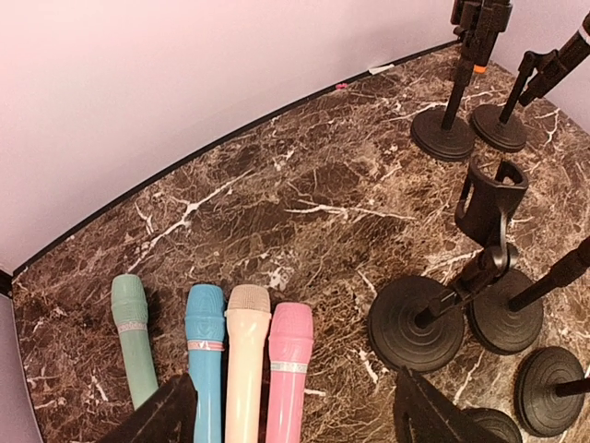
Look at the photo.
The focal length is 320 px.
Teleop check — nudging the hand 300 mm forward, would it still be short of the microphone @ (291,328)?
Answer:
No.
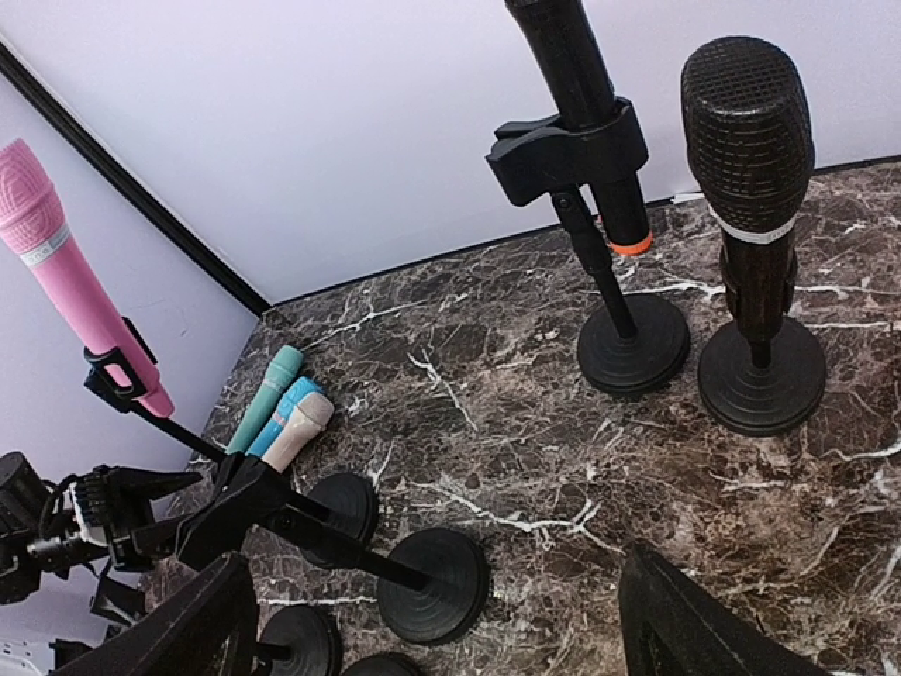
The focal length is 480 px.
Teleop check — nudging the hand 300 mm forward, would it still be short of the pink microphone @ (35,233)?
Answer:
No.
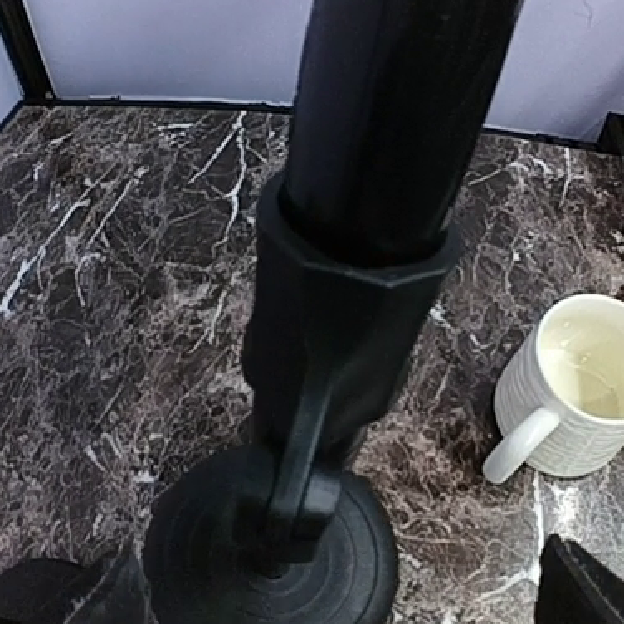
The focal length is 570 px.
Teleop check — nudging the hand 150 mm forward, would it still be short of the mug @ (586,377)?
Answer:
Yes.
